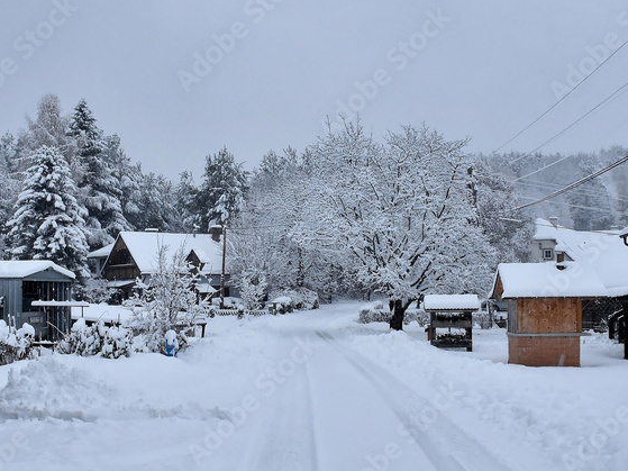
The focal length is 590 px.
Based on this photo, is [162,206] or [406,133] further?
[162,206]

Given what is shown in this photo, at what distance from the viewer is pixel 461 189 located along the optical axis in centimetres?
3099

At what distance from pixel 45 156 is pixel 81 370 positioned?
37.6 meters

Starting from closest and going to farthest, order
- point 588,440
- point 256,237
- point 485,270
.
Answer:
1. point 588,440
2. point 485,270
3. point 256,237

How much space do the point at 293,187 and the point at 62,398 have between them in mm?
33466

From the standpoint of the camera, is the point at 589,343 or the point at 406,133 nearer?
the point at 589,343

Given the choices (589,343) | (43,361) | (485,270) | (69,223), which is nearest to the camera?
(43,361)

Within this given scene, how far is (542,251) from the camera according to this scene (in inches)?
1845

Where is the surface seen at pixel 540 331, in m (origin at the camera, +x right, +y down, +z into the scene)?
(6.59, 2.78, 17.25)

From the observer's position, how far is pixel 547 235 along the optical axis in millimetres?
47024

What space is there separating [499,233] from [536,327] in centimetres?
3105

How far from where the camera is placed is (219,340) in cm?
2188

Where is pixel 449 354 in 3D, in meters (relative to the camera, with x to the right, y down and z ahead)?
(4.36, 3.82, 18.98)

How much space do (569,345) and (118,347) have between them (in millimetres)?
12571

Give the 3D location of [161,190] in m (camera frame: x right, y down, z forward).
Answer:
(-20.25, -5.93, 78.75)

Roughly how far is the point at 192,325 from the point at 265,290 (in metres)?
33.8

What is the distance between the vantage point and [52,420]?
8967 mm

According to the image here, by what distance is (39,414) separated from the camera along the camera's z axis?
927 centimetres

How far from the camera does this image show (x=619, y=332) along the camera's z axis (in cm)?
2367

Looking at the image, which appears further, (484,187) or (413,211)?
(484,187)

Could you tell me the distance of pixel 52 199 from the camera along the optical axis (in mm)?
44239

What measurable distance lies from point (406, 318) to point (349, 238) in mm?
11185

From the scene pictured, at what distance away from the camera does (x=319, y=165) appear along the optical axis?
3432 centimetres
